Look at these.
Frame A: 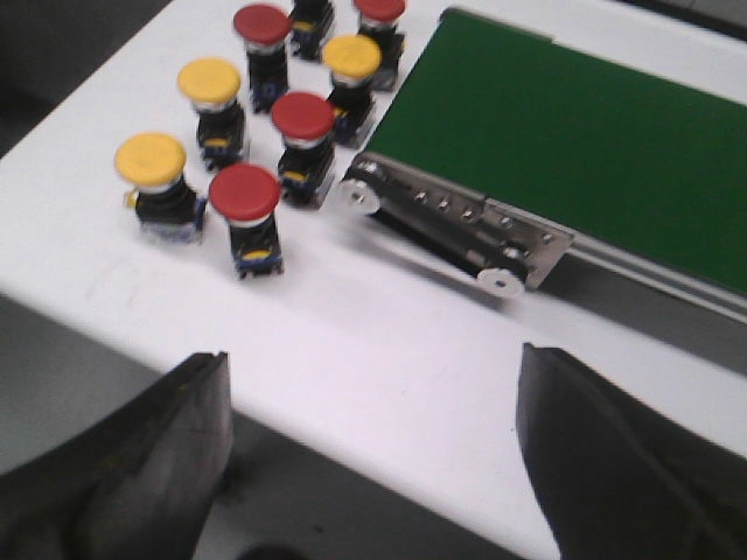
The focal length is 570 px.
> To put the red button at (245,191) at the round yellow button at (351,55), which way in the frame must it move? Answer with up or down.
Up.
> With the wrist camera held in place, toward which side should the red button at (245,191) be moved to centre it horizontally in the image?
Right.
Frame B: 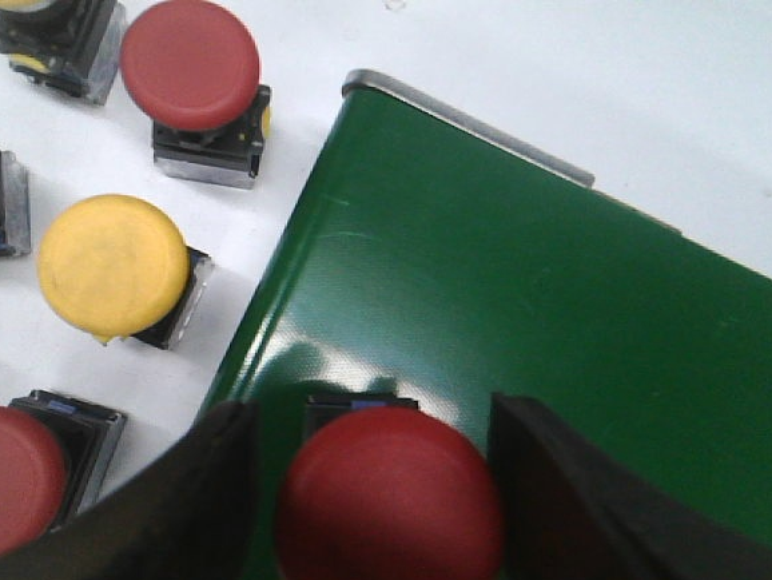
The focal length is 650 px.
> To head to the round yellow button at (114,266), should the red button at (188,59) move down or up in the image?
Down.
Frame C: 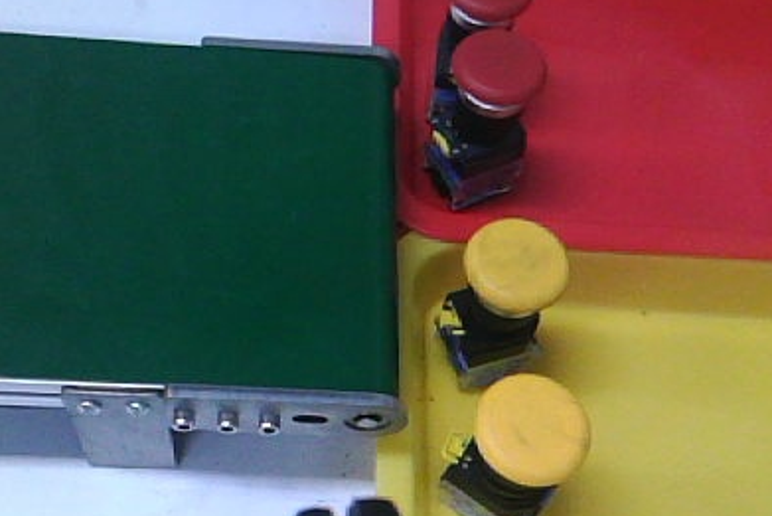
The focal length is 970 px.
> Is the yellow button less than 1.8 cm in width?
No.
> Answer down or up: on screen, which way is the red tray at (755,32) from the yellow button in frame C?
Up.
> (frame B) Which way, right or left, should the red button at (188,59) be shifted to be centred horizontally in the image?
Right.
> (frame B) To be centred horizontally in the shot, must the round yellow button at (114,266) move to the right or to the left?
Right.
